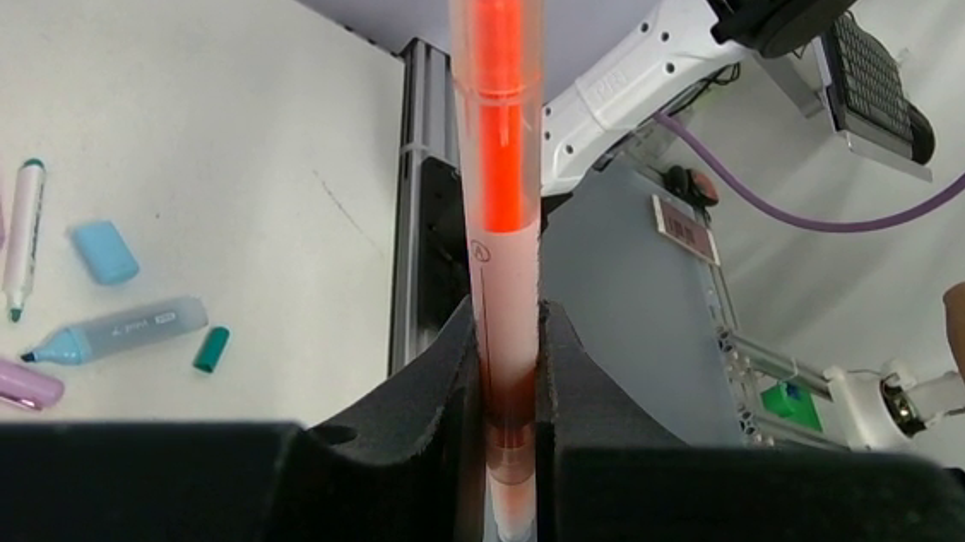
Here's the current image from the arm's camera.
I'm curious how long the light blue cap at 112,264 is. It's 4.5 centimetres long.
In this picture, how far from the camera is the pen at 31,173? It's 42.2 centimetres away.
